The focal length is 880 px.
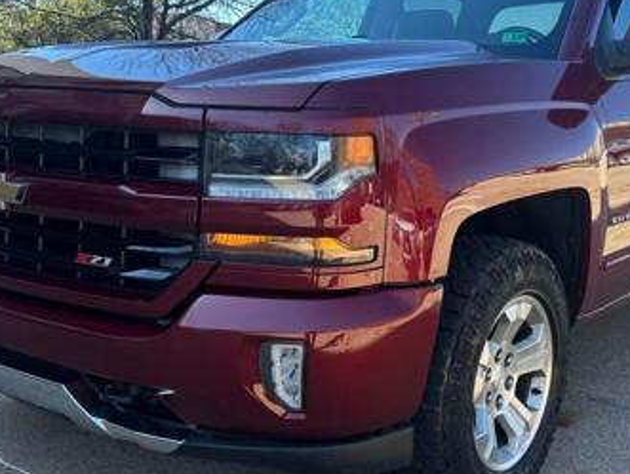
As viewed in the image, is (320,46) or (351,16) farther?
(351,16)

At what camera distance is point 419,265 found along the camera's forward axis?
7.29 feet

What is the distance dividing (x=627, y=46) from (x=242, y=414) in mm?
1820

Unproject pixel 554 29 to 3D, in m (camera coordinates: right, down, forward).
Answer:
(0.86, -0.75, 3.12)

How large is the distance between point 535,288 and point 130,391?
126 cm

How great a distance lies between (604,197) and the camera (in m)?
3.05

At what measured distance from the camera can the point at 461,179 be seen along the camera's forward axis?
2339 mm

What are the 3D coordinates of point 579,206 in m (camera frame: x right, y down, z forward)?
(0.92, -0.11, 2.99)

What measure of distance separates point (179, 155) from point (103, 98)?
0.29 m

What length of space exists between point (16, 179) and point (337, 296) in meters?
1.00

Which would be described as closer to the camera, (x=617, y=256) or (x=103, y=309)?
(x=103, y=309)

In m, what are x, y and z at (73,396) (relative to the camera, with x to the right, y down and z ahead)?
(-0.64, 0.42, 2.35)

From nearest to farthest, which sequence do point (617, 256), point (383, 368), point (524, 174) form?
point (383, 368) < point (524, 174) < point (617, 256)

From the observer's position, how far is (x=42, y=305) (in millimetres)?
2460

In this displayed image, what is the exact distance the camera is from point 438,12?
3503mm

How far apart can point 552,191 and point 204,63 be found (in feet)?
3.78

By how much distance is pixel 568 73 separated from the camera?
2.92 metres

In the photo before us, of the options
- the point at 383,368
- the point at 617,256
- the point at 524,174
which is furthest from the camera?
the point at 617,256

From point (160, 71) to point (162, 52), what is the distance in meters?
0.42

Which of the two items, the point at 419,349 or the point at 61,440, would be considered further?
the point at 61,440

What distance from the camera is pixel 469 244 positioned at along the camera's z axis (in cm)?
256

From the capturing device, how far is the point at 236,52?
2.66 meters

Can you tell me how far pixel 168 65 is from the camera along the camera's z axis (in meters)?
2.47
